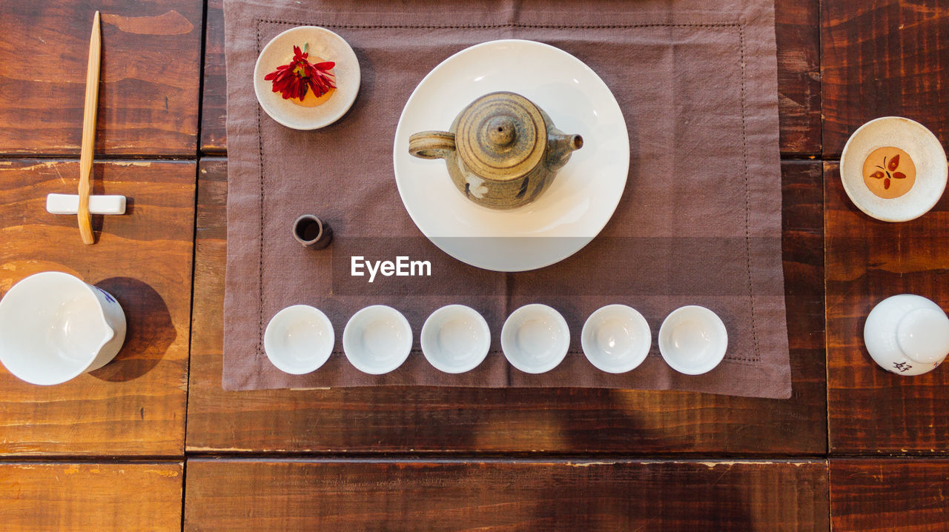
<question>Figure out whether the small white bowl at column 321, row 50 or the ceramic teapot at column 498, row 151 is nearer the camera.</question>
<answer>The ceramic teapot</answer>
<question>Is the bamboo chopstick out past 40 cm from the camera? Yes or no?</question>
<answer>Yes</answer>
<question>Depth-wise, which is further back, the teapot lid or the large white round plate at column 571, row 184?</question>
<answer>The large white round plate</answer>
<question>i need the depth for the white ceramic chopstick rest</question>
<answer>Approximately 56.7 cm</answer>
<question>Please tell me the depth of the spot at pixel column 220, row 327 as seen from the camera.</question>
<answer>Approximately 57.2 cm</answer>
